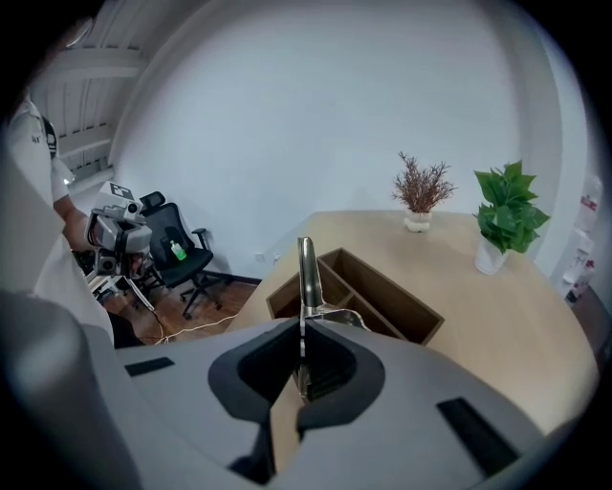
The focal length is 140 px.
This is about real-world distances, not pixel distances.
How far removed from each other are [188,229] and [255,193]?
1.045m

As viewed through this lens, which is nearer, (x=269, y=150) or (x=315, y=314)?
(x=315, y=314)

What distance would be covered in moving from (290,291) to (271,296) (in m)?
0.034

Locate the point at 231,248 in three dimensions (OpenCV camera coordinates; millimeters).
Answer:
(-669, 18, 1258)

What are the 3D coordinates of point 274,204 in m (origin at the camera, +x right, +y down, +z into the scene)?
(-0.192, -0.277, 0.923)

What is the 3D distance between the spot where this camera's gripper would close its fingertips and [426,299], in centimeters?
31.3

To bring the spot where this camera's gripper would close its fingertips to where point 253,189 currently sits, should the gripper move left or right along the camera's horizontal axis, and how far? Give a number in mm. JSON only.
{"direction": "left", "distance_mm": 329}

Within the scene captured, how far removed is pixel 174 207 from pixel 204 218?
0.451 m

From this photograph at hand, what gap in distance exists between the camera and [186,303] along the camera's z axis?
49.76 inches

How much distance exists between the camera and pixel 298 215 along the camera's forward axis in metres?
0.918

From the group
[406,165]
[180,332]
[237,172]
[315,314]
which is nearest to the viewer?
[315,314]

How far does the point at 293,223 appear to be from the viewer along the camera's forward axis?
96.0cm

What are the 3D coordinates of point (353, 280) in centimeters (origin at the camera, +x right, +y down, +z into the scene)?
(8.8, 6.2, 24.8)

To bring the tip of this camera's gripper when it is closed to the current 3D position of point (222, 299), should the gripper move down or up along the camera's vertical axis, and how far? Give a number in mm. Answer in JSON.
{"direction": "down", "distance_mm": 471}

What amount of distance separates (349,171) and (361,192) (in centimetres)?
13.2

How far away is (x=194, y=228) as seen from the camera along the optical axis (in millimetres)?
1300

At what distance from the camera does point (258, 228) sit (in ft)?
3.474

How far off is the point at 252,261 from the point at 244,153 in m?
0.874

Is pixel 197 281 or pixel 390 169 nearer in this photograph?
pixel 390 169

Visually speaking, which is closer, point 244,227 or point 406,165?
point 406,165

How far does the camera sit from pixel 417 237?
45.1 centimetres

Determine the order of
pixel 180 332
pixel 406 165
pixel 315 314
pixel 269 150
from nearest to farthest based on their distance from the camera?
pixel 315 314 → pixel 406 165 → pixel 269 150 → pixel 180 332

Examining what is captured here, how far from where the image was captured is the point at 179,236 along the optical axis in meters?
1.216

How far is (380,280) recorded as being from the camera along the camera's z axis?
0.624ft

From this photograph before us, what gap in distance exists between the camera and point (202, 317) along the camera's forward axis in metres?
1.104

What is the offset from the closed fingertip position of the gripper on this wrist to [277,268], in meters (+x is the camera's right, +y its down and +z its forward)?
(-0.074, 0.015, 0.330)

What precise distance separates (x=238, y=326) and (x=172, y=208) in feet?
5.360
